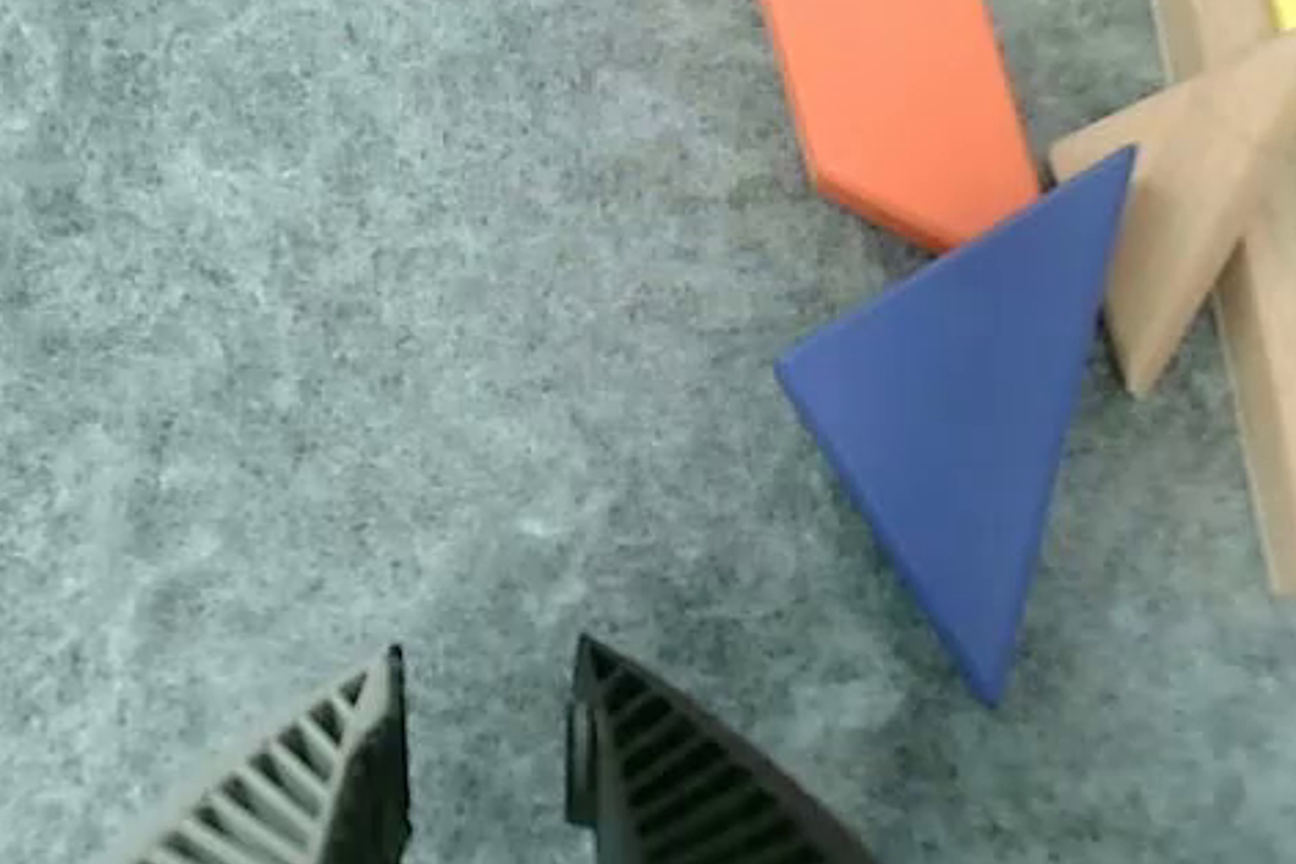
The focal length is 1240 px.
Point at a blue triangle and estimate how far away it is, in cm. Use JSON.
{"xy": [934, 394], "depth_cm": 14.4}
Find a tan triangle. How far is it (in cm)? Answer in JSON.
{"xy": [1217, 133], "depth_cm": 14.4}
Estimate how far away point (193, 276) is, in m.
0.165
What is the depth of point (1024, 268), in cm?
14.3
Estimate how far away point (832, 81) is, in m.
0.157
